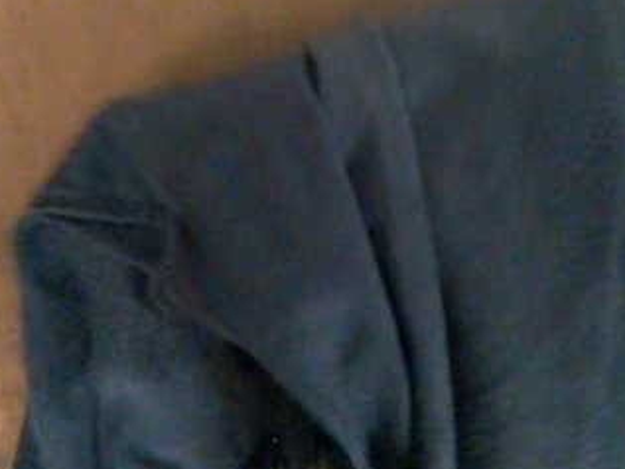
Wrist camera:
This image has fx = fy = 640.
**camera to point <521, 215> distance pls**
Approx. 6.4 inches

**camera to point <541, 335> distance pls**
Approx. 6.4 inches

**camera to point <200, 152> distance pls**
Approx. 5.2 inches

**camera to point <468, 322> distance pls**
Approx. 6.1 inches

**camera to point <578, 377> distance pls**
Approx. 6.5 inches

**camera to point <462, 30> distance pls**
Approx. 6.2 inches

